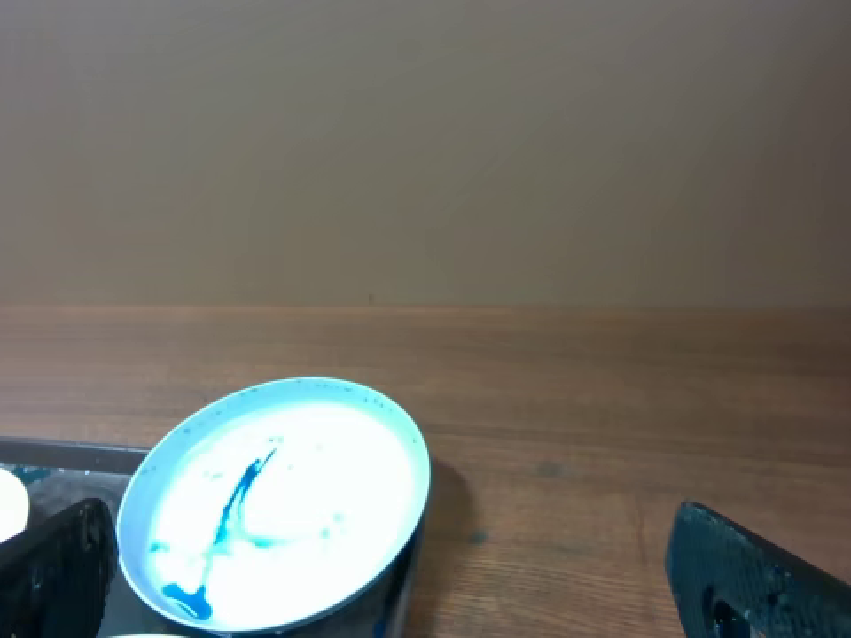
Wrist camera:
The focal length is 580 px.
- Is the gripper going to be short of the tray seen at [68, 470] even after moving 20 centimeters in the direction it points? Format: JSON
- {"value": true}
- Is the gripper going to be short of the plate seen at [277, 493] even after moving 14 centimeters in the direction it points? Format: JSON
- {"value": true}
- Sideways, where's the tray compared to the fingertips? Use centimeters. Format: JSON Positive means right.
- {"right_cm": -23.6}
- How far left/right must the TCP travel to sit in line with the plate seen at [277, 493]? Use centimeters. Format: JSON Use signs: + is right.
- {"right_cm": -7.2}
